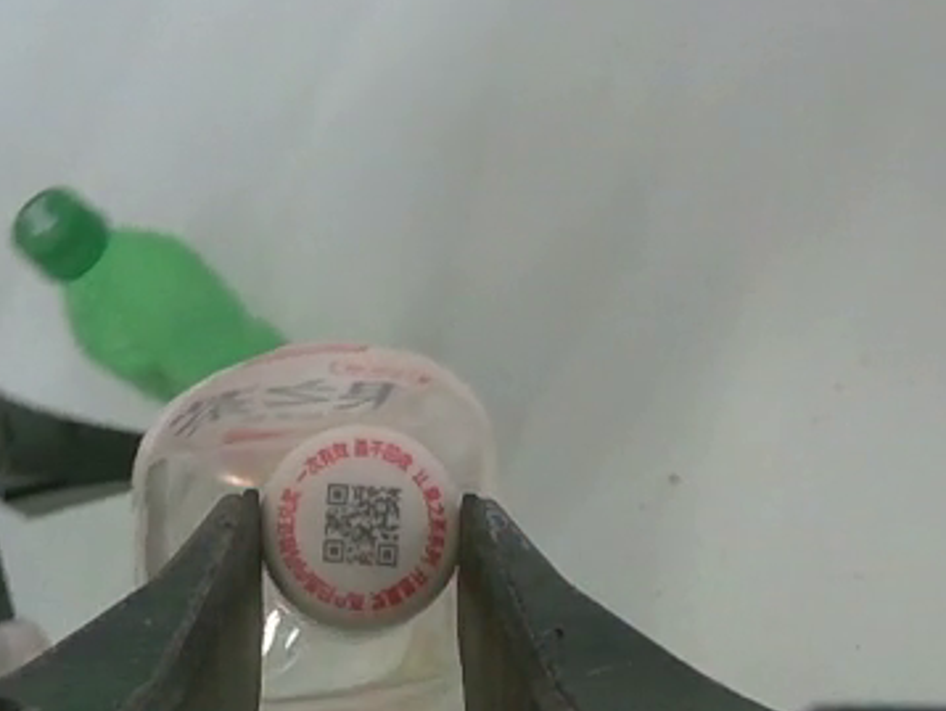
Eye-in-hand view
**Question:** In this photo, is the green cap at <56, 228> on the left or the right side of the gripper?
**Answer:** left

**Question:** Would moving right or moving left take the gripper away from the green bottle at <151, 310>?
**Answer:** right

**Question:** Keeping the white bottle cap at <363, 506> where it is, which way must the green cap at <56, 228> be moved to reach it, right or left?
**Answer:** right

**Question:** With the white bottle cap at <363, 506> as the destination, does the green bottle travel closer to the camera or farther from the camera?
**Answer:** closer

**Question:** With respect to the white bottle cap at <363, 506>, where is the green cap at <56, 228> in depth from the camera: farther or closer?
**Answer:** farther

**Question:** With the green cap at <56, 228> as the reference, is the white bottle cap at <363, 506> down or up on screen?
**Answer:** down

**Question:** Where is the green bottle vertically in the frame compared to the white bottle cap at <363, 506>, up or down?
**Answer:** up

